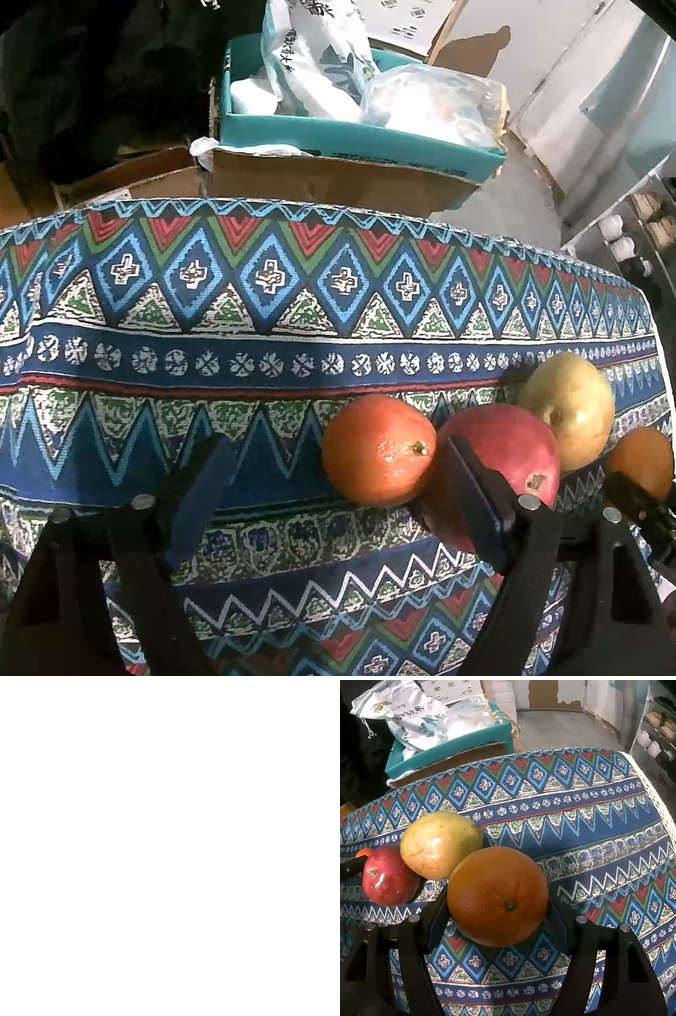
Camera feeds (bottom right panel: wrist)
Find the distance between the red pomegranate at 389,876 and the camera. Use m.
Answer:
0.121 m.
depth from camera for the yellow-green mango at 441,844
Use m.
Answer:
0.124 m.
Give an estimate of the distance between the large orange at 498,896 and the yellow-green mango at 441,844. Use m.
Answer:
0.075 m.
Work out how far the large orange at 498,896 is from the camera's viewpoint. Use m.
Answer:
0.076 m.
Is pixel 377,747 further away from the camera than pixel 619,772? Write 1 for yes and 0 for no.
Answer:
1
